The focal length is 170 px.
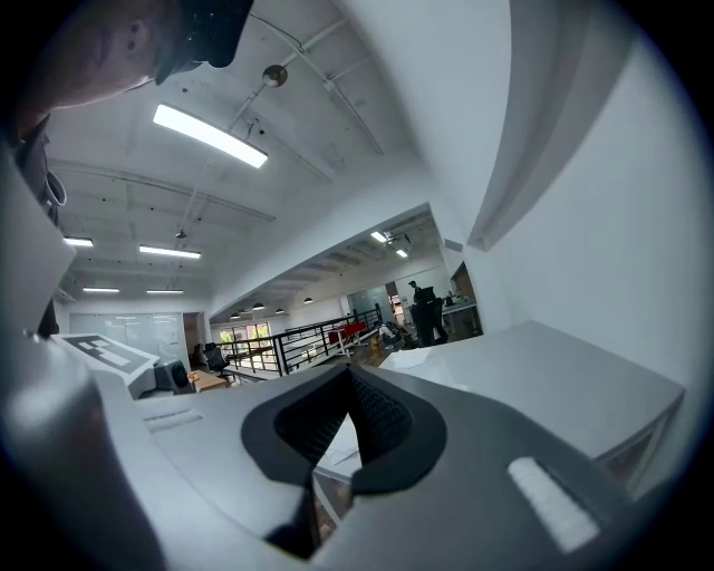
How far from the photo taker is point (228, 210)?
2786 millimetres

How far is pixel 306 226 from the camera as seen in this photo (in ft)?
9.093

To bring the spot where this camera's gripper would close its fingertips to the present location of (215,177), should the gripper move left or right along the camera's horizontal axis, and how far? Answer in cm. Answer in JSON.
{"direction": "left", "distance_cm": 206.6}

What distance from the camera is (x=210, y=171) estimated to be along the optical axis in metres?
1.751

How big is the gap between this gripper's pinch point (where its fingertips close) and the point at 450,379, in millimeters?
715

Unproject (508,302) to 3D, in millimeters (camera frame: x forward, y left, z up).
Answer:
(1169, -1370, -185)

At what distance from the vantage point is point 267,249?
3349 mm

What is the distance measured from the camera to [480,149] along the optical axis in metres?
0.477

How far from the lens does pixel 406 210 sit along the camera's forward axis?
1909 mm

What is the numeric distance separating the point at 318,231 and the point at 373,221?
3.121 feet

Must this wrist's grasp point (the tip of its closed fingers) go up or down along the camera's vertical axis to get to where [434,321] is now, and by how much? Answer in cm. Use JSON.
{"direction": "down", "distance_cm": 48.4}

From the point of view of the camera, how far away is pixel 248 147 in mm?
1218

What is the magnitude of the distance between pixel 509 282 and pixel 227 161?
3.486m

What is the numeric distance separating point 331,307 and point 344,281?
99.1cm

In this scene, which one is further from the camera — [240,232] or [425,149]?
[240,232]

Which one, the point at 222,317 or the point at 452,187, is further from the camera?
the point at 222,317

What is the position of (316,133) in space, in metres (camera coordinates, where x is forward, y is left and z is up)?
(1.670, 0.447, 1.845)

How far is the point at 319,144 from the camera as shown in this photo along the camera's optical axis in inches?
72.95

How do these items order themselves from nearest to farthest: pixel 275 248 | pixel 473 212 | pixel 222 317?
pixel 473 212
pixel 275 248
pixel 222 317

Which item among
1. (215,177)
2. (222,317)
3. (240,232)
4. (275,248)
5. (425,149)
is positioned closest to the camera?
(425,149)

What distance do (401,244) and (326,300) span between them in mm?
2931

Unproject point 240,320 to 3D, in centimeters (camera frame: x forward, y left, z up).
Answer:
(470.4, 353.8, -123.1)

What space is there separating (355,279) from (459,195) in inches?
187.31

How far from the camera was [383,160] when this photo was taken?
2047 millimetres

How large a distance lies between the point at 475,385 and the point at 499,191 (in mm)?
871

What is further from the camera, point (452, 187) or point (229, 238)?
point (229, 238)

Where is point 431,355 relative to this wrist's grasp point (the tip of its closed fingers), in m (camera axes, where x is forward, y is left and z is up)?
(0.811, -0.482, -0.391)
